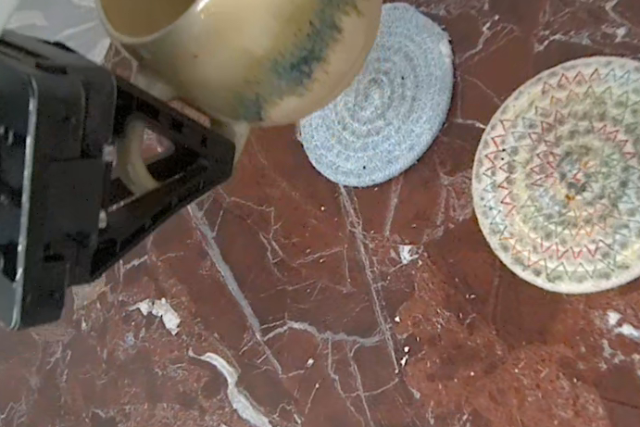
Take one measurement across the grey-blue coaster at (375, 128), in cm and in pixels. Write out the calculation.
True size ≈ 10.3 cm
Edge pixels: (331, 179), (441, 28)
Size in pixels = sqrt((441 - 331)^2 + (179 - 28)^2) = 187 px
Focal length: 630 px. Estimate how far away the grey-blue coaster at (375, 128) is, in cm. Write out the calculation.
Distance from the camera = focal length * true size / size in pixels = 630 * 10.3 / 187 = 34.7 cm
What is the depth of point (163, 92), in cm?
22.2
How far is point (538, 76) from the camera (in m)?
0.31
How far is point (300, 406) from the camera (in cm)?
34.4
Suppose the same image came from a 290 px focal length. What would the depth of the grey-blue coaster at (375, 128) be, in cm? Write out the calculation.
Distance from the camera = focal length * true size / size in pixels = 290 * 10.3 / 187 = 16.0 cm
